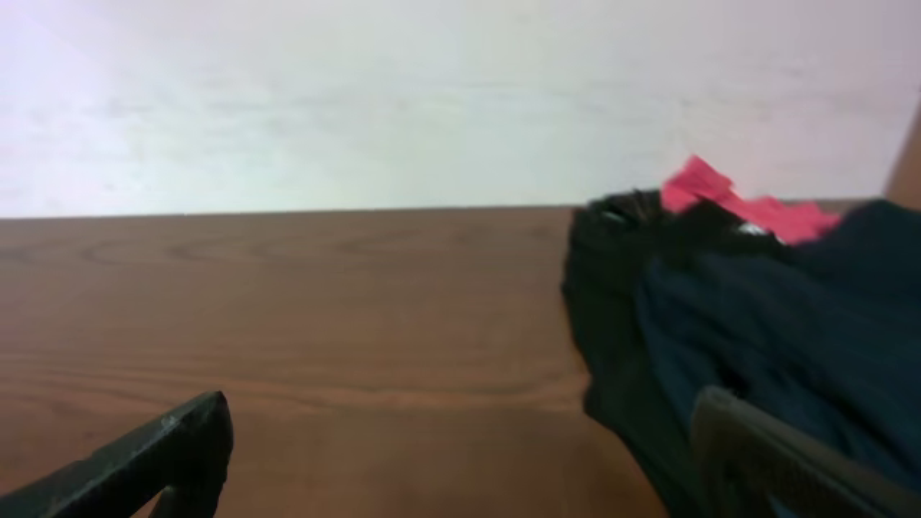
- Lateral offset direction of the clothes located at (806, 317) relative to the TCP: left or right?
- right
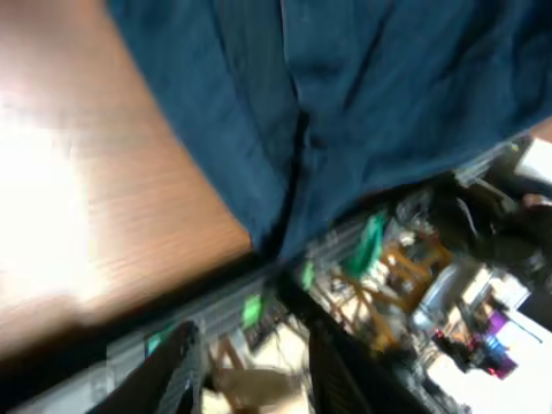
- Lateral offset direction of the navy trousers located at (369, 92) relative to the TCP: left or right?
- right
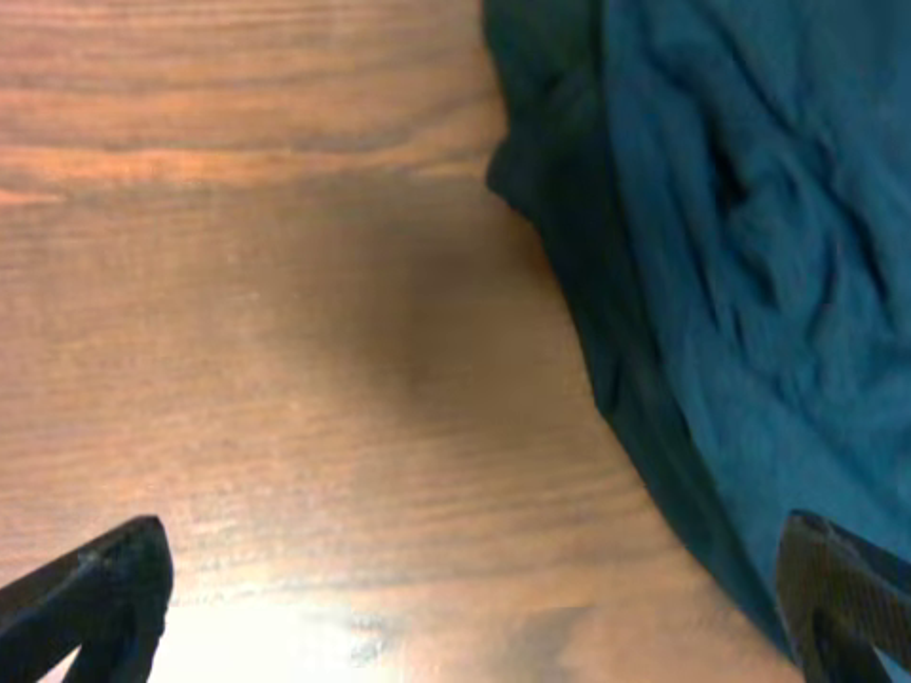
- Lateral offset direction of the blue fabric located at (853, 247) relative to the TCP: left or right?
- right
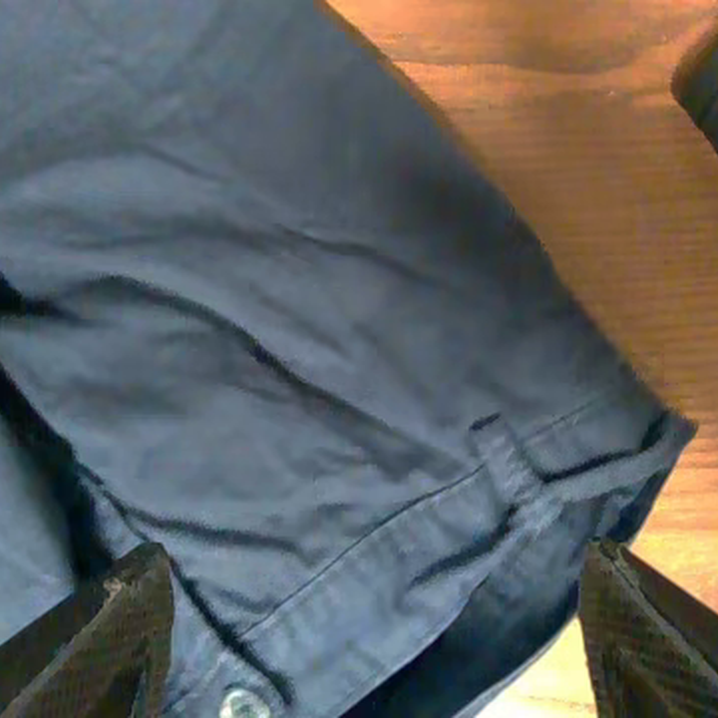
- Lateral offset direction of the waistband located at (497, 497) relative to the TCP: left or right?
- right
